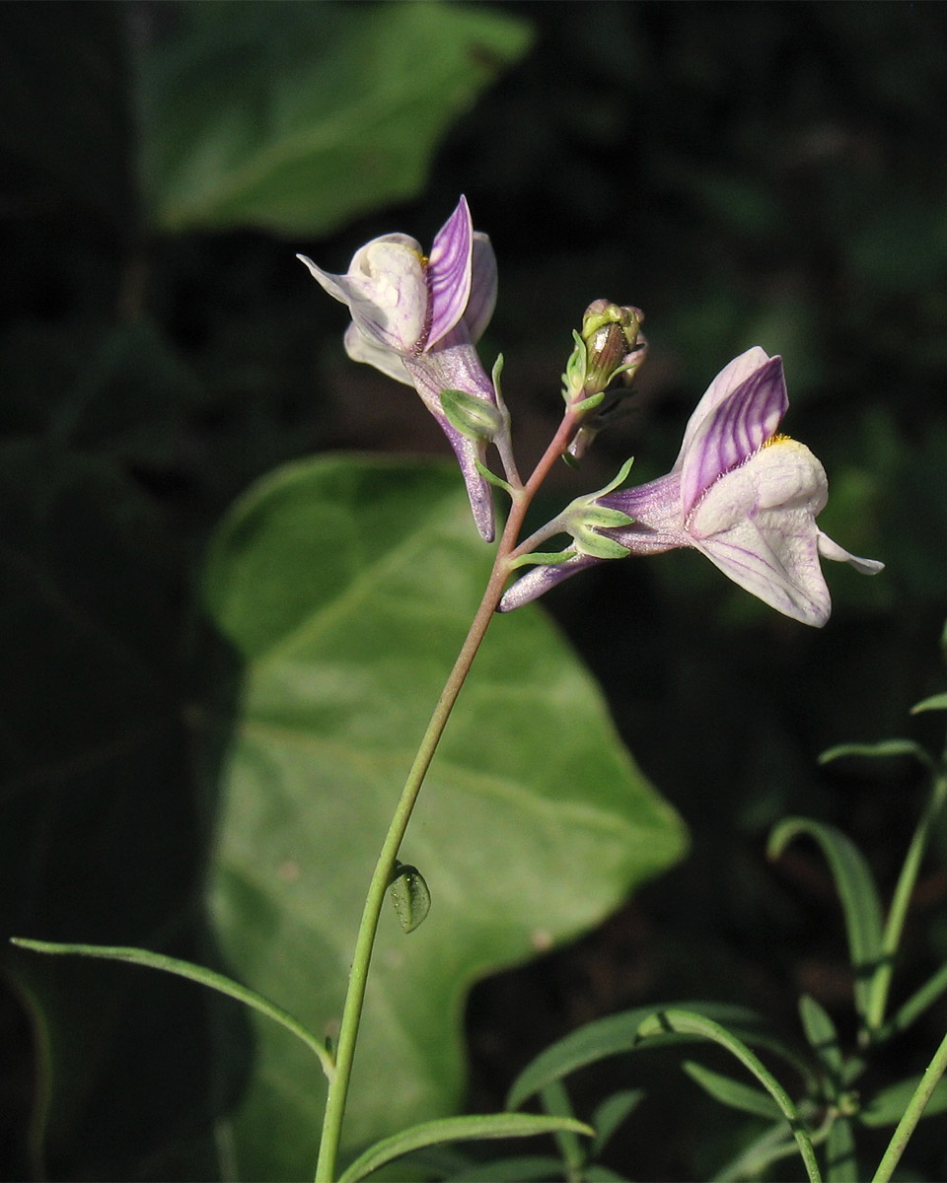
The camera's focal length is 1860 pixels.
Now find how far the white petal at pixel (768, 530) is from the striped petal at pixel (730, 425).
0.2 inches.
